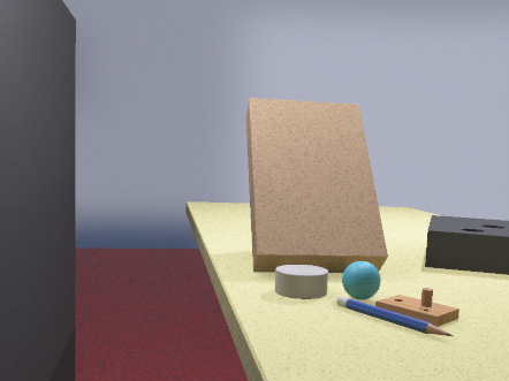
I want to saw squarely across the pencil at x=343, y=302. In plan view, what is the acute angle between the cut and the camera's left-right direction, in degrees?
38 deg

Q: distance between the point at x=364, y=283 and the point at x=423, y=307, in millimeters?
66 millimeters

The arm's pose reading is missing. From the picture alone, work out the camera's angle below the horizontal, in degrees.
4 deg

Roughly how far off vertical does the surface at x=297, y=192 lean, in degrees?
40 deg

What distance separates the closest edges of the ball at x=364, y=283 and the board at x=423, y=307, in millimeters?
17 millimeters

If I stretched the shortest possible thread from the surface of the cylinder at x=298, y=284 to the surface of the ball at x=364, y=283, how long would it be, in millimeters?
16 millimeters

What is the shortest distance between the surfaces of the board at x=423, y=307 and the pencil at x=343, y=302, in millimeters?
12 millimeters

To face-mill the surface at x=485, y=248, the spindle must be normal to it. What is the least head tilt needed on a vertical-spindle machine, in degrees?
90 deg

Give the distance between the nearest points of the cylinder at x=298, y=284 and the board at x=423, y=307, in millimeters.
64 millimeters

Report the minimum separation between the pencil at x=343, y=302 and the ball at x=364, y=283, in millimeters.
17 millimeters

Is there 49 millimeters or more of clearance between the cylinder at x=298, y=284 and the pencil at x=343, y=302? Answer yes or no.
no

